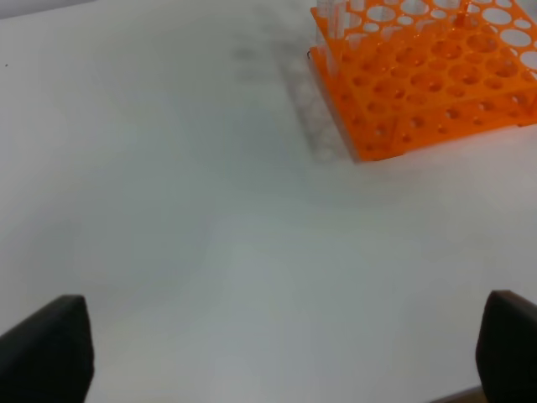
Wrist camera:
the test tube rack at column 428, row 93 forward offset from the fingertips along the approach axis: 12 inches
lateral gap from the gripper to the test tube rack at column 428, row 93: right 5 inches
